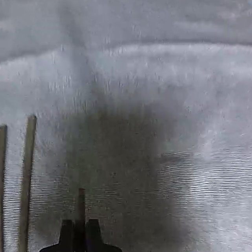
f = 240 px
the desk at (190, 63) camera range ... 8 inches.
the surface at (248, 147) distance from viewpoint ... 6 inches.
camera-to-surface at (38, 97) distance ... 7 inches.
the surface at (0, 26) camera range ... 9 inches.
